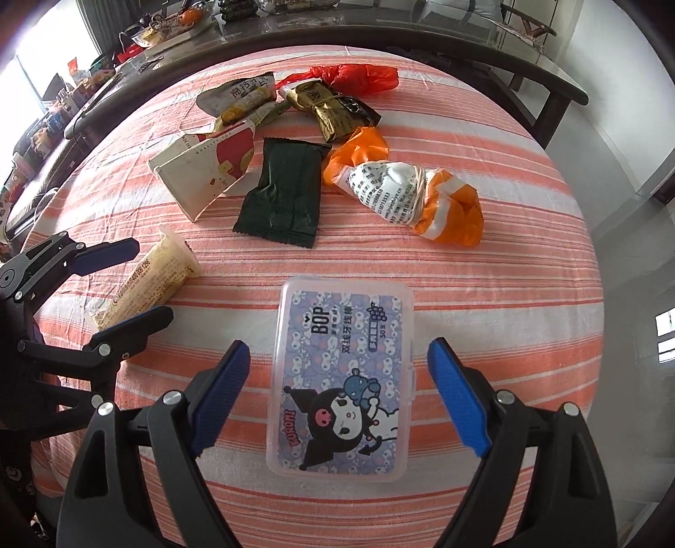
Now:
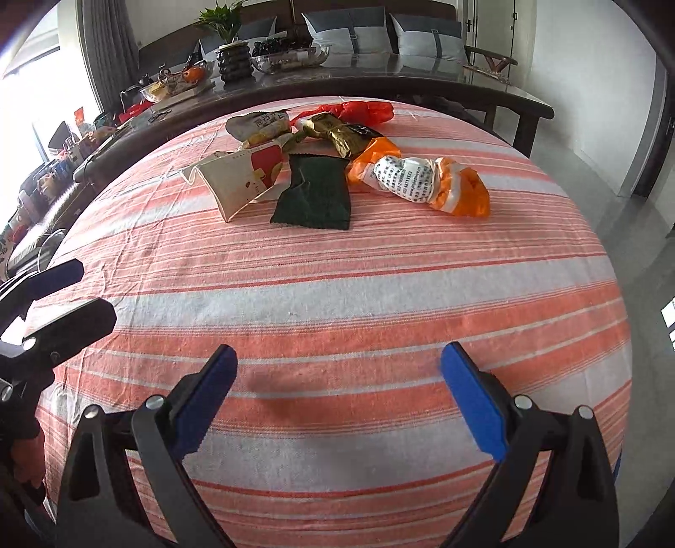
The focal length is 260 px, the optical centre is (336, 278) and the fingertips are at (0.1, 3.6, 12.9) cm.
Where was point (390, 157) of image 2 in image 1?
[369, 166]
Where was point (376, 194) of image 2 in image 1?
[352, 198]
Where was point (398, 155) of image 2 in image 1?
[384, 154]
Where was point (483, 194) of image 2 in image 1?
[476, 223]
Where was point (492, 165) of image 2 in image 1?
[503, 164]
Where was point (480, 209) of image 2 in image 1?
[468, 240]
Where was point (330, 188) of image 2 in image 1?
[299, 192]
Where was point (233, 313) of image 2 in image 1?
[198, 335]
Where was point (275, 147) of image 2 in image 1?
[246, 132]
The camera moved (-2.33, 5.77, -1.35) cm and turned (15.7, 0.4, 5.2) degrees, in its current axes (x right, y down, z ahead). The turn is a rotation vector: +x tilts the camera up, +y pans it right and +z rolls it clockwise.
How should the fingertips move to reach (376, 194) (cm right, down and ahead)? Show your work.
Match in image 1: (352, 198)
Lens distortion: small
Without the rotation = (352, 198) rotated by (-15.7, -0.4, -5.2) degrees = (346, 271)
Parallax in y = 271 - 194 = 77 px
Pixels from centre = 271 - 278 = -7 px
Depth = (focal length * move down - pixels from centre * move ahead) / parallax = (260 * 5.77 - (-7) * (-1.35)) / 77 = (1500.2 - 9.45) / 77 = 1490.75 / 77 = 19.4 cm
Right of the camera ~ 3.1 cm
Down from the camera ~ -6.6 cm
Offset = (right, down, depth) - fingertips = (3.1, -6.6, 19.4) - (0.1, 3.6, 12.9) = (3.0, -10.2, 6.5) cm
Between the fingers? no
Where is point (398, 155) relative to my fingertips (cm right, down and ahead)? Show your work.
Match in image 1: (384, 154)
Lens distortion: noticeable, but triangulation still works here
Without the rotation = (384, 154) rotated by (-15.7, -0.4, -5.2) degrees = (371, 230)
Parallax in y = 230 - 155 = 75 px
Pixels from centre = 230 - 278 = -48 px
Depth = (focal length * move down - pixels from centre * move ahead) / parallax = (260 * 5.77 - (-48) * (-1.35)) / 75 = (1500.2 - 64.8) / 75 = 1435.4 / 75 = 19.1 cm
Right of the camera ~ 5.1 cm
Down from the camera ~ -10.0 cm
Offset = (right, down, depth) - fingertips = (5.1, -10.0, 19.1) - (0.1, 3.6, 12.9) = (5.0, -13.6, 6.2) cm
Between the fingers? no
